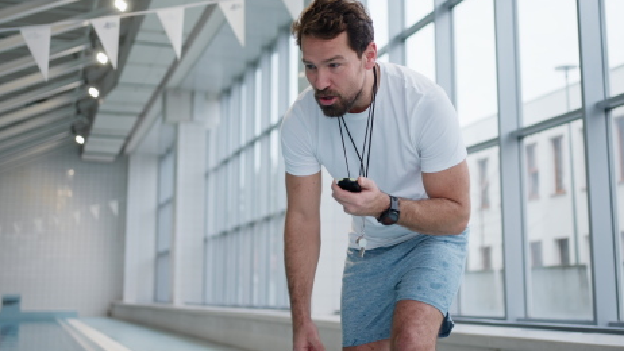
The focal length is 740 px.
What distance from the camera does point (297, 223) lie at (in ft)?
6.68

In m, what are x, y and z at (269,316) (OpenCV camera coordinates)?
(-0.41, 1.35, 7.16)

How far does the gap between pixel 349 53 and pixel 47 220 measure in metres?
19.6

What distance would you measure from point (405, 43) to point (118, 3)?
12.8 feet

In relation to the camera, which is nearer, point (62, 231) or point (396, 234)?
point (396, 234)

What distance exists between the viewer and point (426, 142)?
1.81 meters

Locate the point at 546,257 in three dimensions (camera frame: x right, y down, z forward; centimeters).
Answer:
(178, 62, 559)

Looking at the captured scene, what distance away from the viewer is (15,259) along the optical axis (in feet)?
64.6

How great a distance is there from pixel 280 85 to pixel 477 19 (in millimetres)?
5334

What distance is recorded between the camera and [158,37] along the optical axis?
1080 cm

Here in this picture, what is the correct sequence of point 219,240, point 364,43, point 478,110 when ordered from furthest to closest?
point 219,240
point 478,110
point 364,43

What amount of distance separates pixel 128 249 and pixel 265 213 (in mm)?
9479

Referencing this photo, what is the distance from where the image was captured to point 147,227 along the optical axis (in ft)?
67.3

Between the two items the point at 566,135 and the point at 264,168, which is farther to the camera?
the point at 264,168

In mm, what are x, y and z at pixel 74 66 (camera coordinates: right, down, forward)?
(-4027, -1850, 12656)

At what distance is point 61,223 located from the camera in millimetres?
20108

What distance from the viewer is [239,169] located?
44.9 ft

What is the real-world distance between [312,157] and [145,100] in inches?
517

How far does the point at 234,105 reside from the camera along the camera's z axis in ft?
47.0

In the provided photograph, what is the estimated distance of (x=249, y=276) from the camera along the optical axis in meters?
12.6

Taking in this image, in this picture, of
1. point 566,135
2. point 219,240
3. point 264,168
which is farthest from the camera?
point 219,240

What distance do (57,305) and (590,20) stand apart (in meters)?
17.9

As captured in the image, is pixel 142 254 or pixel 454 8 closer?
pixel 454 8
